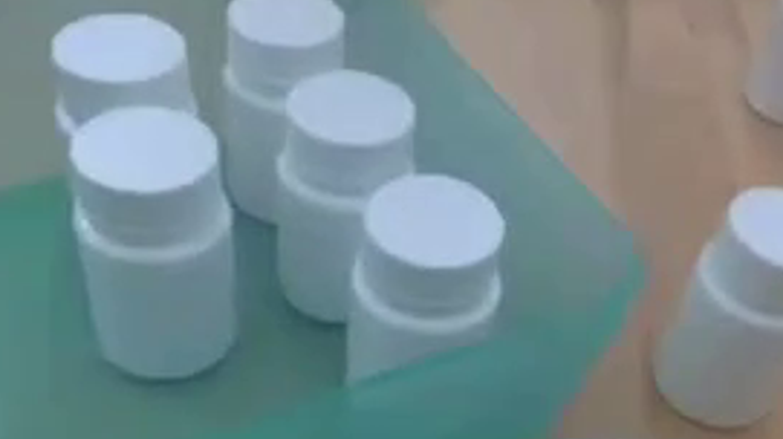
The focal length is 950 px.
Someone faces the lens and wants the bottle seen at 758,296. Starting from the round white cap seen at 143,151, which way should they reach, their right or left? left
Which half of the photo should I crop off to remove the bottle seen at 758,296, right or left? right
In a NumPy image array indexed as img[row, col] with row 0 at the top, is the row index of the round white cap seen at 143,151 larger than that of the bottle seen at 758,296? no
